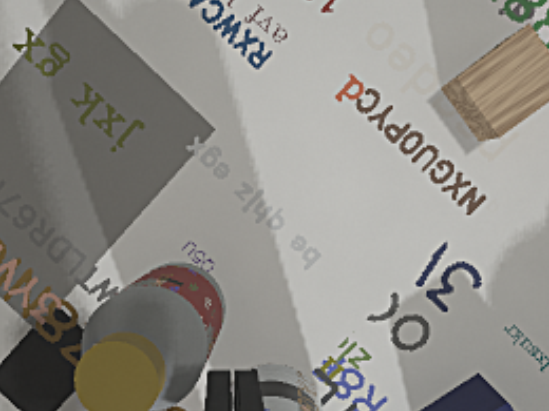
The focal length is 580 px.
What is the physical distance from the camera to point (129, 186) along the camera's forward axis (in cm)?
31.2

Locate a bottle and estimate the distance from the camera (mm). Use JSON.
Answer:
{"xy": [148, 342], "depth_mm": 203}

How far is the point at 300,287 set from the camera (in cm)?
31.2

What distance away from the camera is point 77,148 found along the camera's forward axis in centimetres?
31.2

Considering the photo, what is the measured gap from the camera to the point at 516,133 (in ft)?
1.010

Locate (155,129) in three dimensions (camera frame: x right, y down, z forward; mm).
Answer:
(-64, -38, 311)

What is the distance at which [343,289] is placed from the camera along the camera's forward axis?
312mm

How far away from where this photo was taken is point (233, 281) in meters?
0.313

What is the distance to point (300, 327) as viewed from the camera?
1.027 feet

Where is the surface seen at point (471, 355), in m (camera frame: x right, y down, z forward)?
(0.104, 0.082, 0.312)

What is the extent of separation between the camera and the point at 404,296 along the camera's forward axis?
0.312 metres
